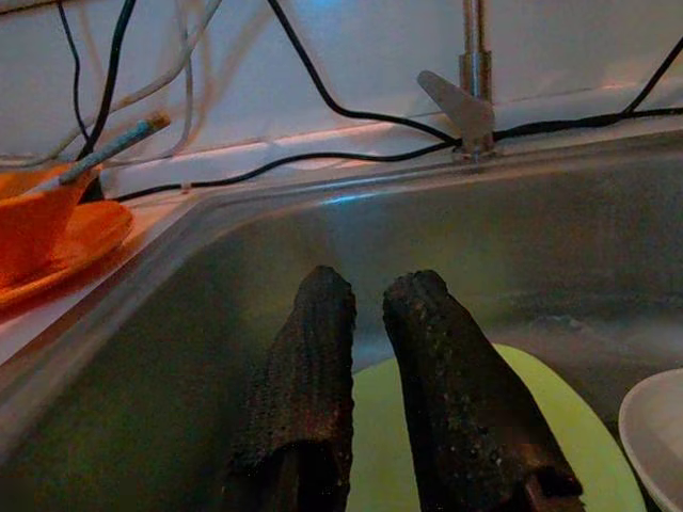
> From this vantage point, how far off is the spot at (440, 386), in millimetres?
66
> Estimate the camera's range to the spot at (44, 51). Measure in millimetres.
411
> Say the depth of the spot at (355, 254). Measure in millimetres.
369
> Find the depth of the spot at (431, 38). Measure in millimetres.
386
